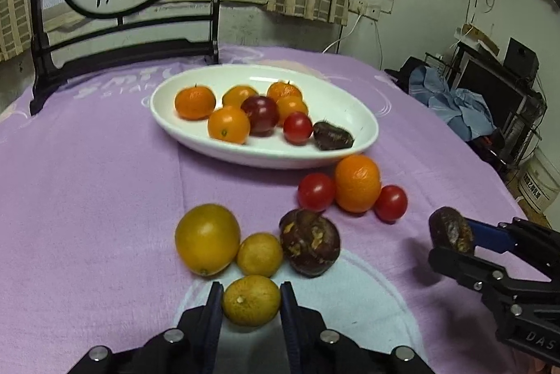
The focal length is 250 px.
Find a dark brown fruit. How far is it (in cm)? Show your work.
Position in the image: (310, 240)
Edge pixels: (299, 208), (321, 274)
Apparent size = √((321 − 299)² + (274 − 208)²) = 70 px
Physical size ≈ 4.2 cm
Distance from the camera = focal length × physical size ÷ apparent size = 250 × 4.2 ÷ 70 = 15.0 cm
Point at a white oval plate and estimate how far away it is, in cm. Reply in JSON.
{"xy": [328, 103], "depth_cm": 31.0}
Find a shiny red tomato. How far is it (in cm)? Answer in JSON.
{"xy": [317, 186], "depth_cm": 17.9}
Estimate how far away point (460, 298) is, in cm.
14.6
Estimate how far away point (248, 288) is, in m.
0.112
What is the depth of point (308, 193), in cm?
18.1
